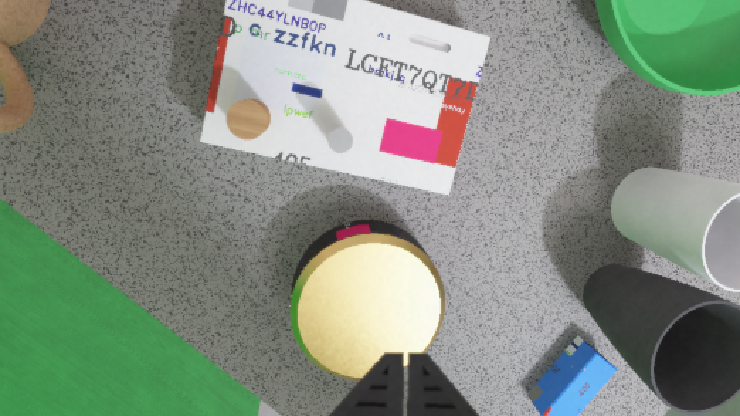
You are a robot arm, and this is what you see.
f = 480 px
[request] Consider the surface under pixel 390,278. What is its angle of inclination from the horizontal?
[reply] 0°
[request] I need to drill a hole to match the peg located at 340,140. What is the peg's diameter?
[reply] 1 cm
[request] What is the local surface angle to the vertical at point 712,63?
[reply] 46°
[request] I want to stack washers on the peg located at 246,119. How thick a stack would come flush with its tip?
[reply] 2 cm
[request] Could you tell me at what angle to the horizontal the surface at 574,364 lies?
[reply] 89°
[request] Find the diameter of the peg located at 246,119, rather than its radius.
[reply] 2 cm
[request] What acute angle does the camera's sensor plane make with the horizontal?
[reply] 16°
